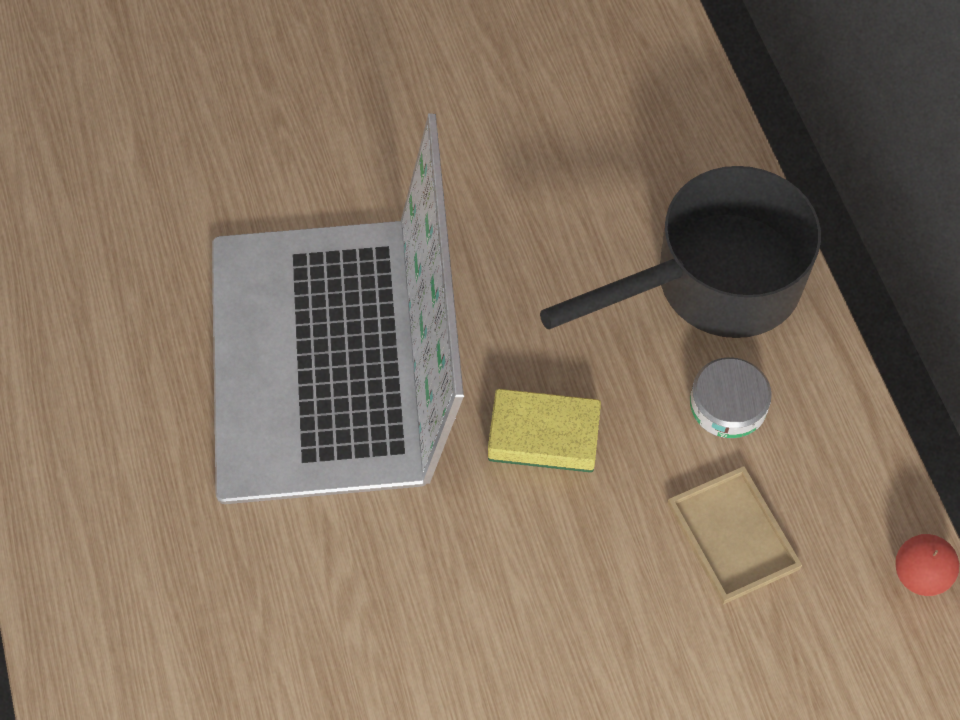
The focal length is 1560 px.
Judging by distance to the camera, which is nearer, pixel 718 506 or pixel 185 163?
pixel 718 506

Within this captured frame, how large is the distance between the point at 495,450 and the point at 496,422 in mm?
32

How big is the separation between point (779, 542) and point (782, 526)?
0.066ft

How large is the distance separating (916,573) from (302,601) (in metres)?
0.624

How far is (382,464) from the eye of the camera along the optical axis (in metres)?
1.666

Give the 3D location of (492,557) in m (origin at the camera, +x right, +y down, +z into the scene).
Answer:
(0.013, 0.206, 1.629)

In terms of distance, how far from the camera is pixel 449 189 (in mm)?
1844

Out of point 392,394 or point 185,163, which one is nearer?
point 392,394

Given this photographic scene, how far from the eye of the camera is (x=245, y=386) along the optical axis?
1.712 meters

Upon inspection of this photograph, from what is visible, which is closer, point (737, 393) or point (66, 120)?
point (737, 393)

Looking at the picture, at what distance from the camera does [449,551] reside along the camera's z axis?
1.632 m

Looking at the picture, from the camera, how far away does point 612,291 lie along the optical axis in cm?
164.9

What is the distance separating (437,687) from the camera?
5.133ft

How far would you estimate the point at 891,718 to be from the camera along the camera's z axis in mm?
1545

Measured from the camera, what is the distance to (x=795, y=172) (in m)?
2.655

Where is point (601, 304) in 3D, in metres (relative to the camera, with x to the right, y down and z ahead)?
(0.128, -0.059, 1.645)

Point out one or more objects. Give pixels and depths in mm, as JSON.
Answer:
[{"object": "pot", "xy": [726, 252], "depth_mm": 1795}, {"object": "can", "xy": [730, 397], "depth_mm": 1673}]

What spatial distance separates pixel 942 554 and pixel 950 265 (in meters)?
0.832
